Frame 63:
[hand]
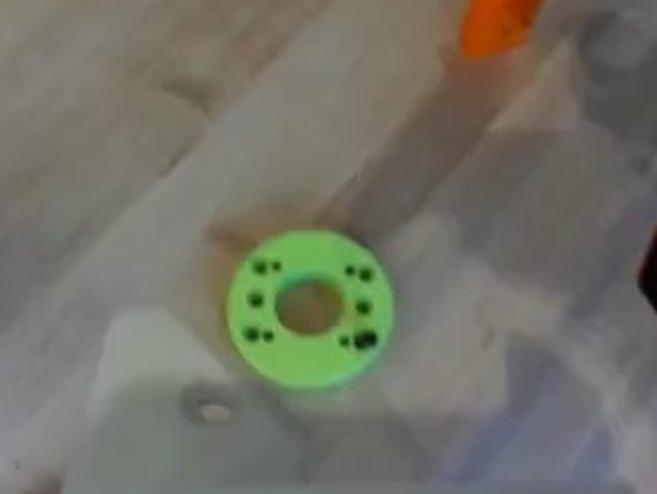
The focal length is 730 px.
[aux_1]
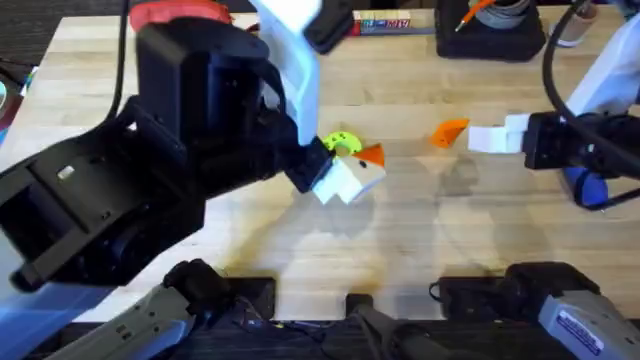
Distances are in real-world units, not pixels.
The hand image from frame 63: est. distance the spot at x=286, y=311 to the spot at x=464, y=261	105 mm
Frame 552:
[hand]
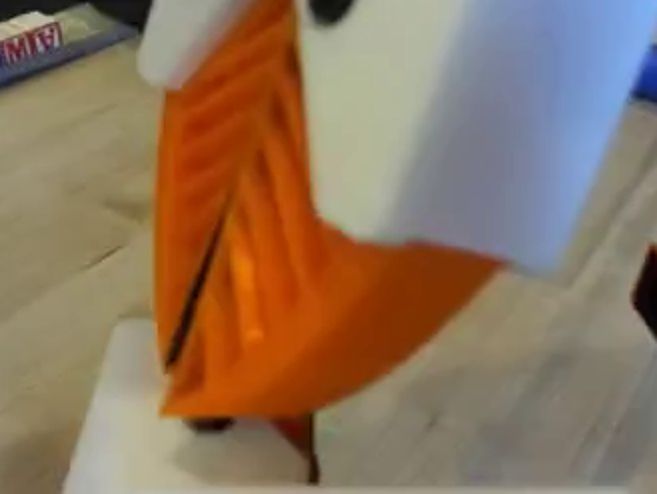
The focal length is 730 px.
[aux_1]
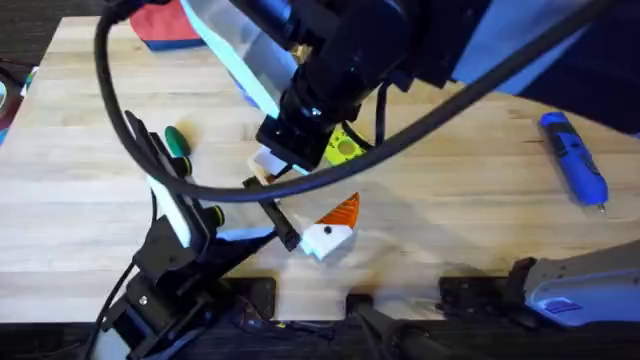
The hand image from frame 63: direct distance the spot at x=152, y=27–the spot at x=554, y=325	314 mm
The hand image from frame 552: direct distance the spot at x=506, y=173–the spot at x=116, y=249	369 mm
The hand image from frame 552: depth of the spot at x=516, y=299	424 mm
